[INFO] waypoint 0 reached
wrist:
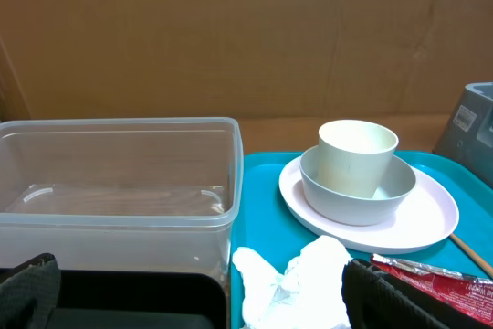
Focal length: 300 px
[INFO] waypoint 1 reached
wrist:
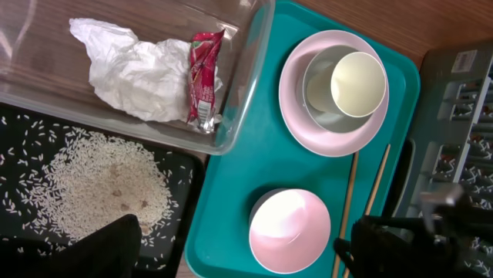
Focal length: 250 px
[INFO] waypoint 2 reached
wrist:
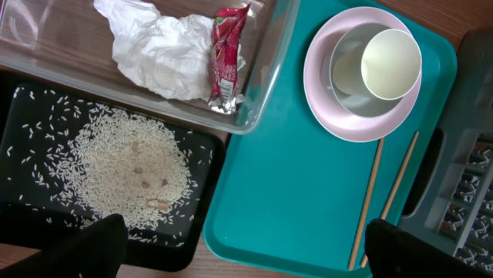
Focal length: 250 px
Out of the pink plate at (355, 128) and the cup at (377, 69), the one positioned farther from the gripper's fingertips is the pink plate.
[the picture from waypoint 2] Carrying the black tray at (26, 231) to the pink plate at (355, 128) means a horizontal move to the right in the frame.
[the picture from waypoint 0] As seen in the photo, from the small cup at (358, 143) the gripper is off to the left.
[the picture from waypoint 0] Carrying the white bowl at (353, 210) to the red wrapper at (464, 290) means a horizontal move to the right in the frame.
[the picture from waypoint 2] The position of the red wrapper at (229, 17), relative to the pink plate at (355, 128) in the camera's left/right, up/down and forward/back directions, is 18.5 centimeters left, 13.4 centimeters up and 6.6 centimeters back.
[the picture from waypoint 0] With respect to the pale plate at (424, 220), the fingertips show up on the left side of the frame.
